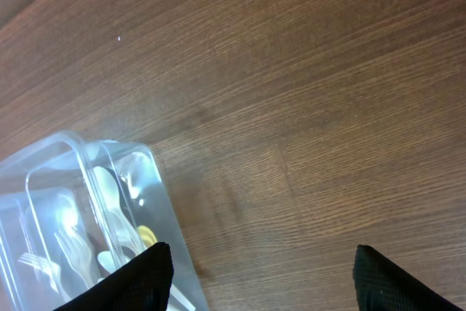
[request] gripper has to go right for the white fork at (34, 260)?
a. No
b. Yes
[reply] a
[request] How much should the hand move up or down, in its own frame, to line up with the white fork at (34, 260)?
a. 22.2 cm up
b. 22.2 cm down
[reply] b
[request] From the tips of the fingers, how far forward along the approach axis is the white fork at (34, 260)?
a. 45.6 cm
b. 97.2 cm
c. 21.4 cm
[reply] c
